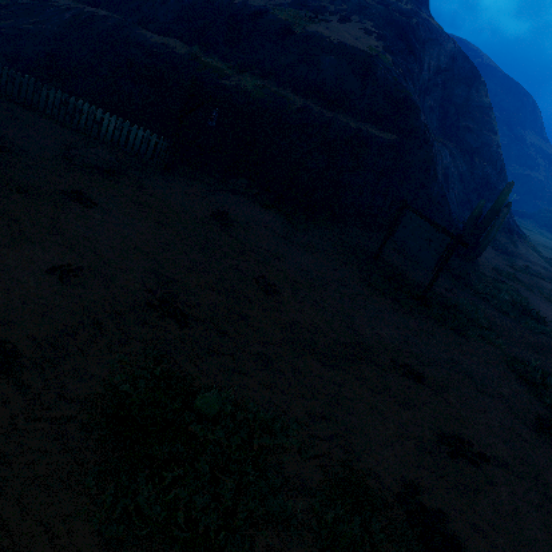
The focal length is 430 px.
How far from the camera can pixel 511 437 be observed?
7.88 meters

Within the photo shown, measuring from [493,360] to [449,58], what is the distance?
3031cm

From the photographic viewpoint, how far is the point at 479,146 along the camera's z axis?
35.3 m

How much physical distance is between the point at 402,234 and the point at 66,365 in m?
11.2

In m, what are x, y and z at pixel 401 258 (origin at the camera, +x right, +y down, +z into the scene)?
(4.66, -0.69, 15.98)

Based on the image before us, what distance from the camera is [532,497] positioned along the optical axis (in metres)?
6.58

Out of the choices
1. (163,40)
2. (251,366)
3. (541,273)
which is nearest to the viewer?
(251,366)

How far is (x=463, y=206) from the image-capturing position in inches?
1207

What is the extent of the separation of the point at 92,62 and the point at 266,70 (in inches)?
285

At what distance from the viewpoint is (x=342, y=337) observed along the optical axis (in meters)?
8.71

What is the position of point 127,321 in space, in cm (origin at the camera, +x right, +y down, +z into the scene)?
(-219, 65, 631)

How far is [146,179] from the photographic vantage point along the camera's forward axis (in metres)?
12.0

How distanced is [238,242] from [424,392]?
5.57 metres

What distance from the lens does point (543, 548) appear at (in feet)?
18.8

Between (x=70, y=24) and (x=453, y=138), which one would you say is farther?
(x=453, y=138)

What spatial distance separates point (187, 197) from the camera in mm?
12020

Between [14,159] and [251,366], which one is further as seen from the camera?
[14,159]

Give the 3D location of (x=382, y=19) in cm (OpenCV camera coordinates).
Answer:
(679, -1639, 2639)

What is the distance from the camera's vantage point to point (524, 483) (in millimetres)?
6803

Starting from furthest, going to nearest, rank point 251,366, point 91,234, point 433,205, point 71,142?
point 433,205 > point 71,142 > point 91,234 > point 251,366

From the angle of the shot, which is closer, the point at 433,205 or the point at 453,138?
the point at 433,205

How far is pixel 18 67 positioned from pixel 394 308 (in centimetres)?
1649

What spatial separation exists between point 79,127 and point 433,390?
13008 mm
